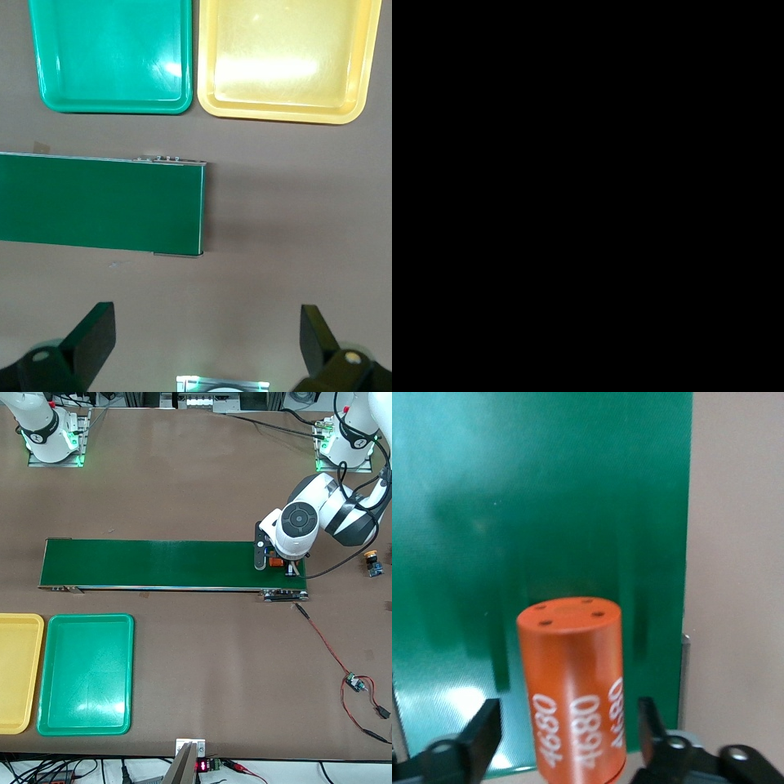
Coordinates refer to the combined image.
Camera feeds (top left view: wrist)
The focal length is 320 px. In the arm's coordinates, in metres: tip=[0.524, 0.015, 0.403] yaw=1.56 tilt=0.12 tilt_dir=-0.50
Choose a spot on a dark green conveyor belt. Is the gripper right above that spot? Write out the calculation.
Dark green conveyor belt: pixel (82, 200)
Going straight down, the gripper lands at: (235, 180)
Error right in the image ≈ -0.246 m
Error up in the image ≈ -0.021 m
Image right, in the arm's axes = (cos(yaw), sin(yaw)) = (cos(1.56), sin(1.56)) = (0.011, 1.000)
Image up, in the arm's axes = (-sin(yaw), cos(yaw)) = (-1.000, 0.011)
Move = error right * image right + error up * image up = -0.246 * (0.011, 1.000) + (-0.021) * (-1.000, 0.011) = (0.018, -0.246) m
Target = tip + move = (0.524, 0.015) + (0.018, -0.246) = (0.542, -0.231) m
Distance to move = sqrt(0.018^2 + (-0.246)^2) = 0.247 m
Lined up (within 0.02 m)? 0.247 >= 0.02, so no
